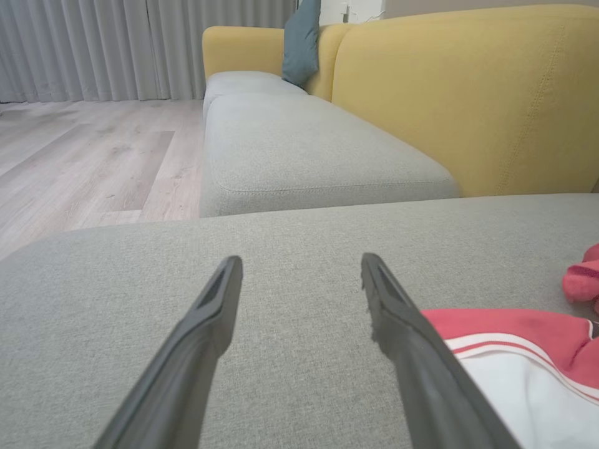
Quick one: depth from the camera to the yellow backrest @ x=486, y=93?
About 25.9 inches.

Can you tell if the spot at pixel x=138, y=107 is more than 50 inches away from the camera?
Yes

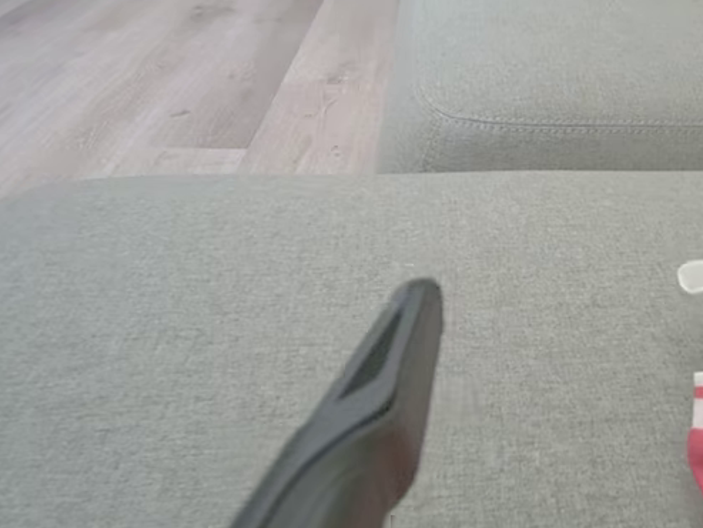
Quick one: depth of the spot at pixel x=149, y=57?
About 66.6 inches.

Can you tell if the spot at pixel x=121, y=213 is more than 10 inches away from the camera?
Yes

